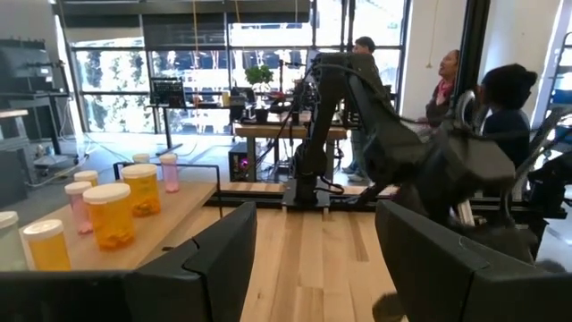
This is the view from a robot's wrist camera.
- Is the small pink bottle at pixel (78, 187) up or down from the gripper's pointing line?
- down
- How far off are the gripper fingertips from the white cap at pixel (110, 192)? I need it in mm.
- 291 mm
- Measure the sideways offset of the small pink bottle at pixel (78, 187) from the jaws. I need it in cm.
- left 26.6 cm
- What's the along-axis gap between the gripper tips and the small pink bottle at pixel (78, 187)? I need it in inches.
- 8.6 in
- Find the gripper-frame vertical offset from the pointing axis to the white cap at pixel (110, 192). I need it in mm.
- down 82 mm
